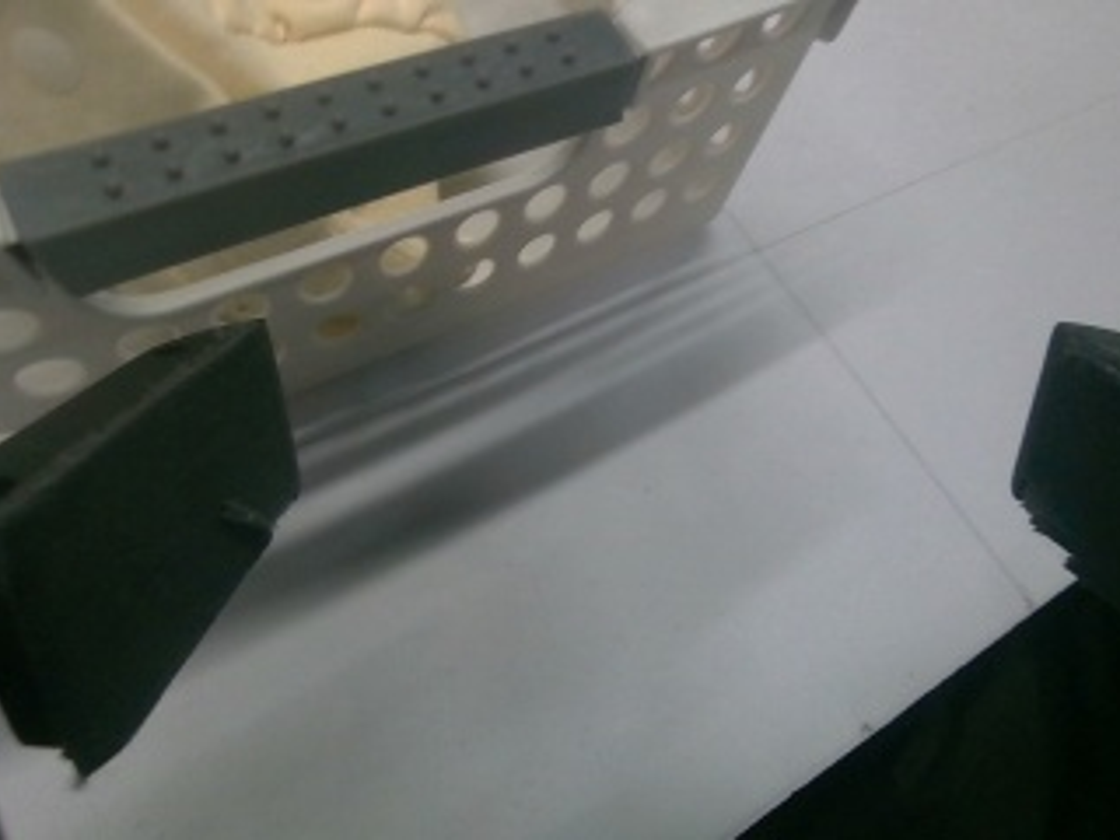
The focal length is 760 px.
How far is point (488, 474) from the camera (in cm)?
16.1
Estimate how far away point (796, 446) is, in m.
0.175
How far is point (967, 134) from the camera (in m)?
0.232
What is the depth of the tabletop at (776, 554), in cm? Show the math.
Physical span ~ 10.5 cm
Edges: (601, 323), (894, 711)
Span in pixels = sqrt((894 - 601)**2 + (711 - 323)**2) = 486 px
Distance = focal length * physical span / span in pixels = 760 * 10.5 / 486 = 16.4 cm
